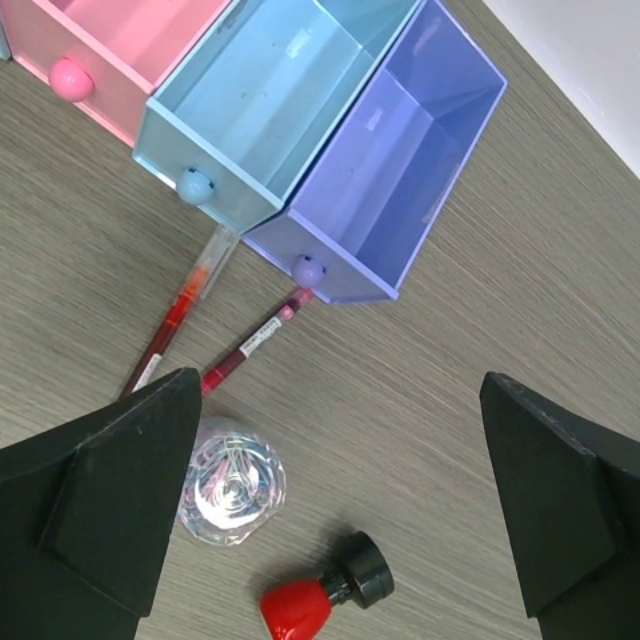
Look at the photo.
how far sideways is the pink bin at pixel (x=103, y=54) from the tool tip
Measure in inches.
left: 4.0in
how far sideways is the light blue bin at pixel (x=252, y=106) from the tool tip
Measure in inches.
left: 2.2in
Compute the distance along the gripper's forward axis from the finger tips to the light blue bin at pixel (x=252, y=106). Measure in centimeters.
about 22.4cm
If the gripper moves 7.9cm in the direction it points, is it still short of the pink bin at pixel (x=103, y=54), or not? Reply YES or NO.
YES
